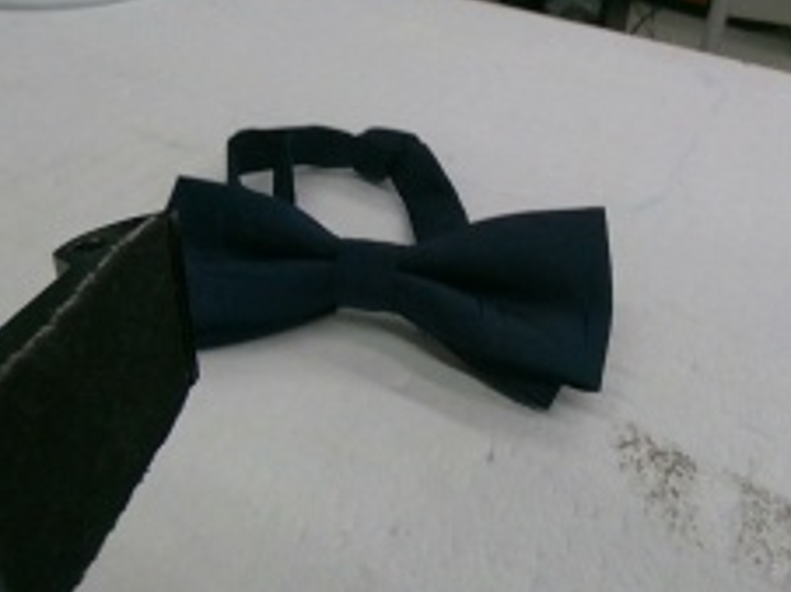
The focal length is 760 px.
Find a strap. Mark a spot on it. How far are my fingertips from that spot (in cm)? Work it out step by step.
Where the fingertips would meet: at (511, 257), depth ~ 11.2 cm
Strap: at (386, 152), depth ~ 25.3 cm
Forward = object depth - fingertip depth = 25.3 - 11.2 = 14.1 cm
Right of the fingertips ~ -3.0 cm
Down from the fingertips ~ -2.6 cm
Straight-line distance = sqrt(forward**2 + right**2 + down**2) = sqrt(14.1**2 + (-3.0)**2 + (-2.6)**2) = 14.6 cm
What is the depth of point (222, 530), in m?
0.14
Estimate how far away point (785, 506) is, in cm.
16.0
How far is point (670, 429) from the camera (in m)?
0.18
